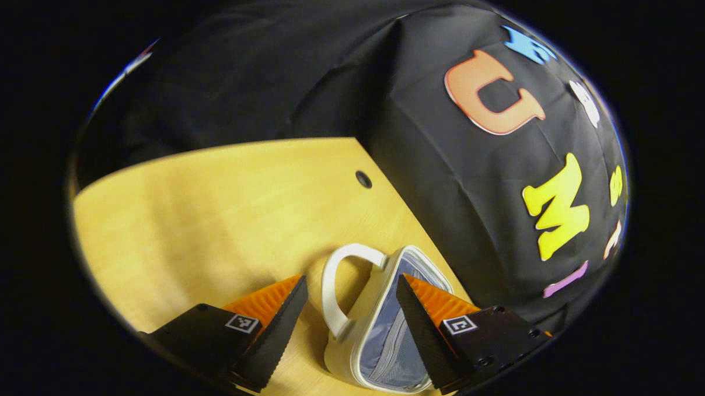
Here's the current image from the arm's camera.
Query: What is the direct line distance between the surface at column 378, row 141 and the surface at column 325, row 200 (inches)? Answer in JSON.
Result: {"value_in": 12.6}
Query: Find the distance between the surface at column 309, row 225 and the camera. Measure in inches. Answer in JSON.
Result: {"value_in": 8.9}
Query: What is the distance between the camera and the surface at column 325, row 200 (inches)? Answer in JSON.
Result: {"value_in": 11.0}
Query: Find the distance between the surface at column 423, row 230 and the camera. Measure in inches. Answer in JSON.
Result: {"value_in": 20.1}
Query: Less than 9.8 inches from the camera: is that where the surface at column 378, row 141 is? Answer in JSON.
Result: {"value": false}
